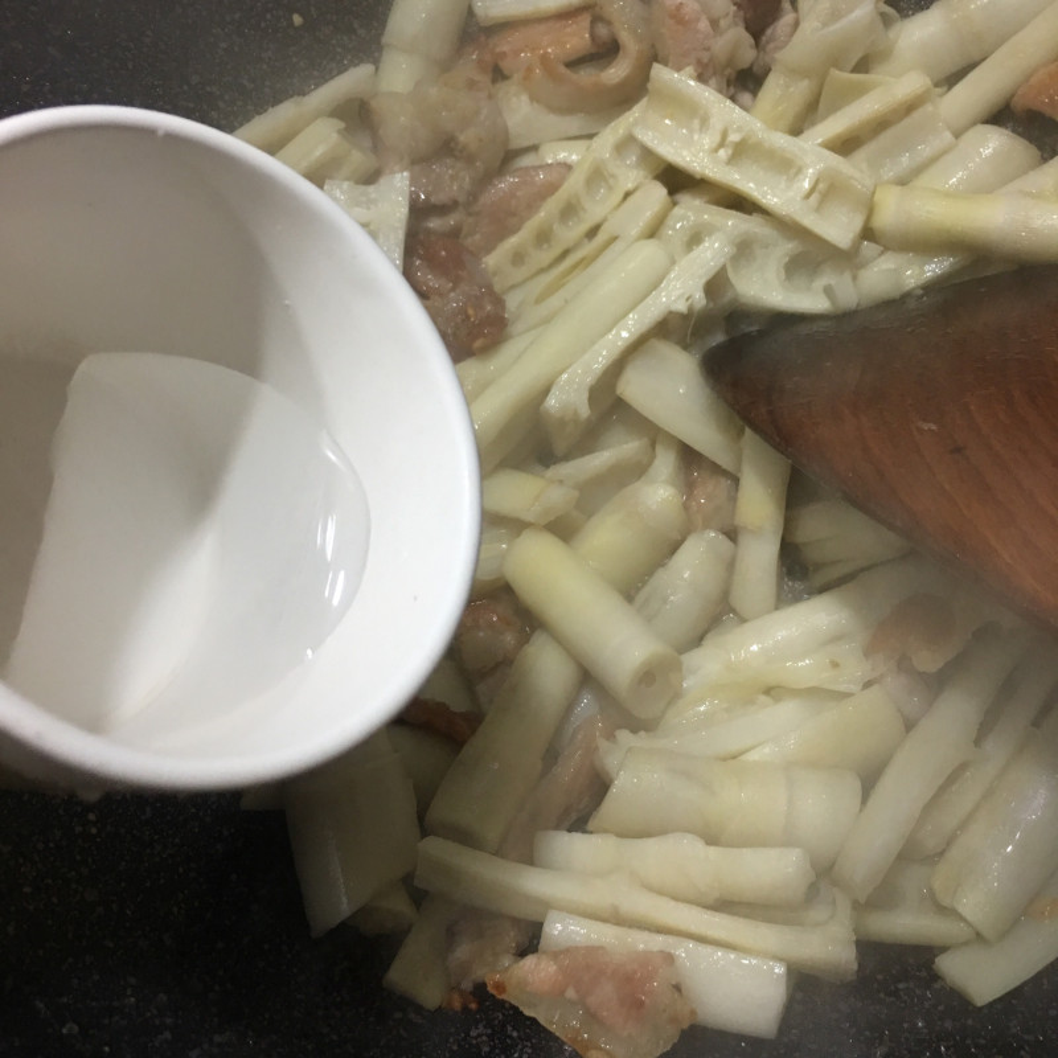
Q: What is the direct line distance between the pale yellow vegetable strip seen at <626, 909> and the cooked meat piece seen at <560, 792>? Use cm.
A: 1.8 cm
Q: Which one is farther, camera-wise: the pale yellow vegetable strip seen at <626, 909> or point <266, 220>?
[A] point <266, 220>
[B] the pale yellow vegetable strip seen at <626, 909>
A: B
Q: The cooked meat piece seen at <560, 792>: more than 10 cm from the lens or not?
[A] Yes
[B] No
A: A
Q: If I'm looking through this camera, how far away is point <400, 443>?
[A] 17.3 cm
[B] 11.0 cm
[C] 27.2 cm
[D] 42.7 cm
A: A
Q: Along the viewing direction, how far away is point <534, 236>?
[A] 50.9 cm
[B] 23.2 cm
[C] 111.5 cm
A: B
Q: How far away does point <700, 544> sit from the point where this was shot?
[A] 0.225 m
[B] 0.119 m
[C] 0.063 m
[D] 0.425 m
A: A
